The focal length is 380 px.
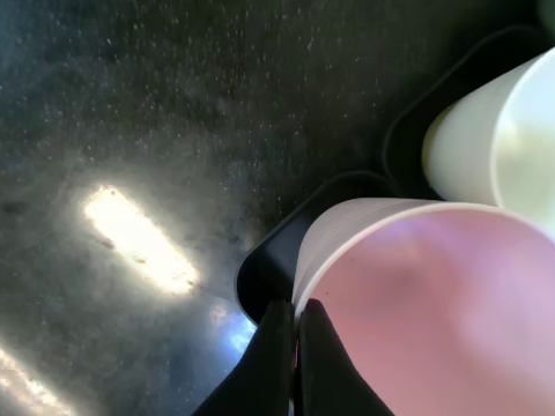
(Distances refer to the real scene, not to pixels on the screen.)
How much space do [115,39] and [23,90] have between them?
0.177 ft

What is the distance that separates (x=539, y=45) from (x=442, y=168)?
3.85 inches

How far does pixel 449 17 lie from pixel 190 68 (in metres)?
0.142

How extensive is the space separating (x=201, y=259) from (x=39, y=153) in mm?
102

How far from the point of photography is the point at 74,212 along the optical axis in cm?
19.9

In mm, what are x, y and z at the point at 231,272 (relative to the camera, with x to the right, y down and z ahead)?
(-25, 36, 208)

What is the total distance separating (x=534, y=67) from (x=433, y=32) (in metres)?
0.084

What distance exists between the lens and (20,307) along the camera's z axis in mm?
202

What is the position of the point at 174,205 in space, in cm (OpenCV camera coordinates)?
(-5.6, -0.2, 20.3)

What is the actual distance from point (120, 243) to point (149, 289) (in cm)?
3.0

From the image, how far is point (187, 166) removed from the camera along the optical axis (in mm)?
202

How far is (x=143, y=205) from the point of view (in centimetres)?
20.2

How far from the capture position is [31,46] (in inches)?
7.46

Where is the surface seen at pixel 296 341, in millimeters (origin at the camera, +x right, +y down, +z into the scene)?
(4, 28, 79)

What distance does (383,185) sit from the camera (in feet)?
0.678

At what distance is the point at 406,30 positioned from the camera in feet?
0.658

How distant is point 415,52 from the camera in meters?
0.202

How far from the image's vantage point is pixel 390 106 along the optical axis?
204mm
